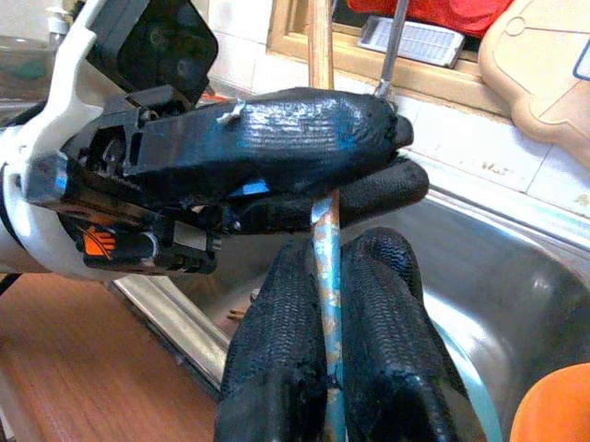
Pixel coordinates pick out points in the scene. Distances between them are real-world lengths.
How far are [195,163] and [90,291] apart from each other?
8.82 inches

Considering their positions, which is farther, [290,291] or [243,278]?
[243,278]

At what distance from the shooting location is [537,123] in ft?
1.53

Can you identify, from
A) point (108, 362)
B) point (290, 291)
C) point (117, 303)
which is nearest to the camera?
point (290, 291)

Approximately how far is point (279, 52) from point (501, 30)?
40.8cm

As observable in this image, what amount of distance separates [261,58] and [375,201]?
73.4cm

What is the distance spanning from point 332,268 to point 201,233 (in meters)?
0.07

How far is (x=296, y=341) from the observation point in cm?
6.2

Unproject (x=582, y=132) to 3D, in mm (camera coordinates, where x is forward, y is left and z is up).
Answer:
(440, -342, 103)

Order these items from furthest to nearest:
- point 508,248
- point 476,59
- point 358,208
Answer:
point 476,59 → point 508,248 → point 358,208

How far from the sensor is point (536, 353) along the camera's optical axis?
1.288ft

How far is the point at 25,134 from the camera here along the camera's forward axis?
12.4 centimetres

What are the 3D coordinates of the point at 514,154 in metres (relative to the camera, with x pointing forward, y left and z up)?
(0.506, -0.302, 0.088)

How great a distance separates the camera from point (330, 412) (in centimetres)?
7.0

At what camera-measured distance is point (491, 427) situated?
336 mm

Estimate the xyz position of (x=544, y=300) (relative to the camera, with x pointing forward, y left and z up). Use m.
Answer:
(0.409, -0.277, -0.091)

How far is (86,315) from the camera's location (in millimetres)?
246

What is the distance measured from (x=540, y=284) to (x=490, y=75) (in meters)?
0.28

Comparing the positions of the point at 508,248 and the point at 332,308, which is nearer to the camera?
the point at 332,308

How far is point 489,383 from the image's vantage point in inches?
16.14

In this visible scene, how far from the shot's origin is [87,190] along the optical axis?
0.09 meters

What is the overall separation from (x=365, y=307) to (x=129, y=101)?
0.336 ft

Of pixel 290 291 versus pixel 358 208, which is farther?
pixel 358 208
